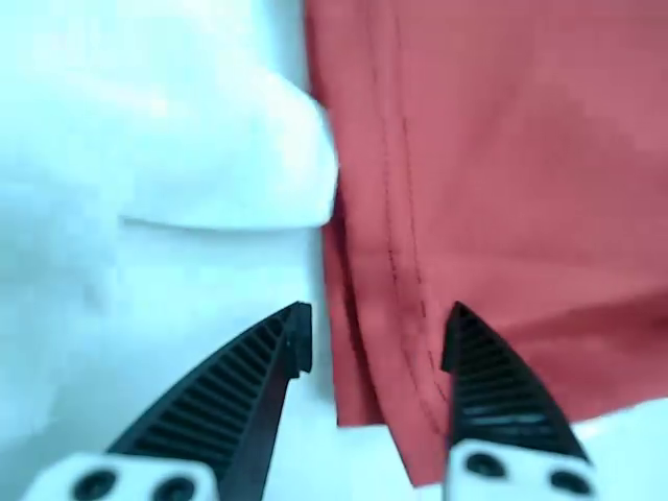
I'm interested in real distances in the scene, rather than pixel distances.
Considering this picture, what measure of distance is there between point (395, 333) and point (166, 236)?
0.236 feet

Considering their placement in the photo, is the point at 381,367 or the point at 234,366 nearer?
the point at 234,366

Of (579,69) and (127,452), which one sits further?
(579,69)

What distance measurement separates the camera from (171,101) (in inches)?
4.50

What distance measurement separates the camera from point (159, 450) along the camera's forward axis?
0.263ft

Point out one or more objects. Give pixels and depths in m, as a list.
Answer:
- red shirt (501, 157): 0.127 m

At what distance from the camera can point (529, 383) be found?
0.096 metres

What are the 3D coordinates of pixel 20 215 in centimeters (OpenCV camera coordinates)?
(-8.7, -1.0, 13.2)

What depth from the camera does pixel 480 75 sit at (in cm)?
12.0

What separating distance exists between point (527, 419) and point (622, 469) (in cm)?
11.0

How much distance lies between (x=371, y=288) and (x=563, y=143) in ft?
0.211

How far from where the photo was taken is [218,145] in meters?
0.118

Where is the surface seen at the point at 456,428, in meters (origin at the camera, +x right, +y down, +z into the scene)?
(0.022, 0.032, 0.085)

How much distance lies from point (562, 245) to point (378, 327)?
2.24 inches

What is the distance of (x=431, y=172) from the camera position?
0.415 ft

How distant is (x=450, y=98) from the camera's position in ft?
0.399

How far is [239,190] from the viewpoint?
4.77 inches
